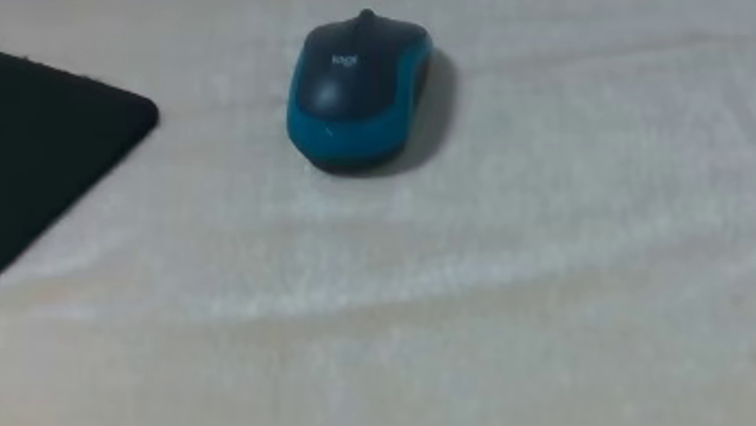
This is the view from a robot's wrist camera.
the mouse real width:
5.3 centimetres
depth of the mouse:
54.6 centimetres
